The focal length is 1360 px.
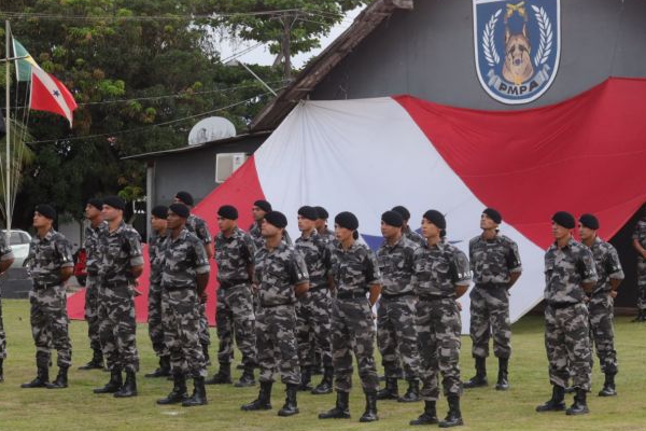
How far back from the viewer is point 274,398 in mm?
12946

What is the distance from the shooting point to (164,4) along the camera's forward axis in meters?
41.5

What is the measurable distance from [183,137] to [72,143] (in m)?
3.27

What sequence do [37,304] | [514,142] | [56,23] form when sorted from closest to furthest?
[37,304] < [514,142] < [56,23]

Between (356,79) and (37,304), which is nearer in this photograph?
(37,304)

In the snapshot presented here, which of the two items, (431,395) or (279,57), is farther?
(279,57)

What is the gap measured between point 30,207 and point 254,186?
63.9ft

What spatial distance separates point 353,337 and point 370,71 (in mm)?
12669

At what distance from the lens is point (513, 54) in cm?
2178

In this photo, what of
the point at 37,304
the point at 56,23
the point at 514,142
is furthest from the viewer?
the point at 56,23

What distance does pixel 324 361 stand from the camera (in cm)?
1340

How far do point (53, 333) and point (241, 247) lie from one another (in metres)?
2.07

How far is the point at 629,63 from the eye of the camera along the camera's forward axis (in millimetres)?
20436

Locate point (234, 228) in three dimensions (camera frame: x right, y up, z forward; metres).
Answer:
(-0.89, -0.13, 13.58)

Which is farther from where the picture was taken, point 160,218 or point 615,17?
point 615,17

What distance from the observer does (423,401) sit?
12.4m

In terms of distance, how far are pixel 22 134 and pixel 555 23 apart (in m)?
16.3

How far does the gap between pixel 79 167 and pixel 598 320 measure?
90.7 ft

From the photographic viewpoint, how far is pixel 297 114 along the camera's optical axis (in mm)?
23153

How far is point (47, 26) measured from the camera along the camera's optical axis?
38729 millimetres

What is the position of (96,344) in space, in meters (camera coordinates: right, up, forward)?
(-2.59, -1.47, 15.48)

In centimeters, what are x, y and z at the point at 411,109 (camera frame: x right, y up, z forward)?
(144, 172, 2198)

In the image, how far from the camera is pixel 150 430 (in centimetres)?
1089
